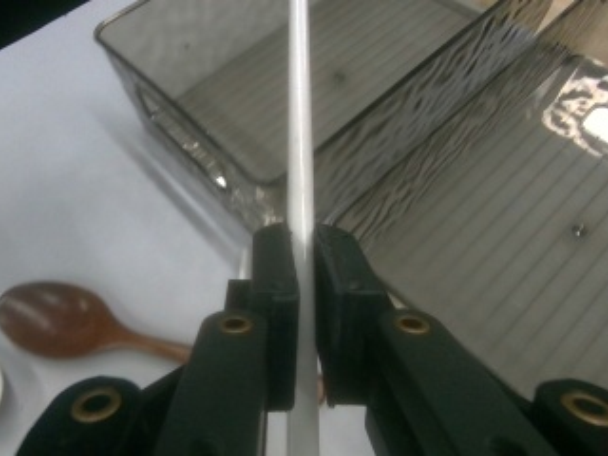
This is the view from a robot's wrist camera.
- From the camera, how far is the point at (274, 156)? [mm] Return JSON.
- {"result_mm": 273}
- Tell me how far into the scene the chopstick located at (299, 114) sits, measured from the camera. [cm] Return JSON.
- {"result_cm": 9.7}
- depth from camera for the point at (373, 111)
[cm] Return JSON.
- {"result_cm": 19.2}
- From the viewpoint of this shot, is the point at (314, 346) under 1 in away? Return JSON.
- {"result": false}
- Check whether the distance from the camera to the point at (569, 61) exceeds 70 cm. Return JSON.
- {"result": false}
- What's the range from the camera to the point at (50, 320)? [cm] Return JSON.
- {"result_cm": 20.6}
